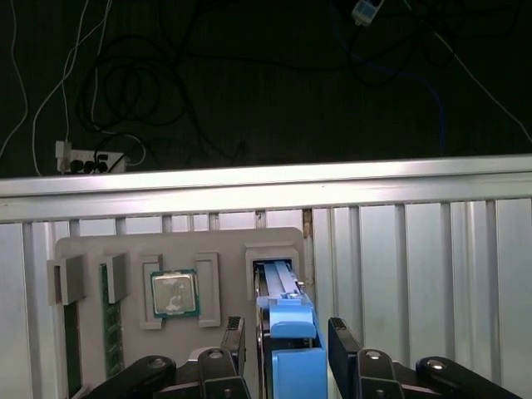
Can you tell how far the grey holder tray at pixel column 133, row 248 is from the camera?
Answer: About 27.0 cm.
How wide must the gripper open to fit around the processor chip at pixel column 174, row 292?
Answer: Close to 3.6 cm.
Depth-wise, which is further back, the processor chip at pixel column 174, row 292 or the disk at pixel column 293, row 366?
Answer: The processor chip is further.
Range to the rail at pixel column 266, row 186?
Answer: The depth is 28.1 cm.
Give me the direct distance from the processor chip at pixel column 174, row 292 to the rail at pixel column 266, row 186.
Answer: Somewhere around 11.3 cm.
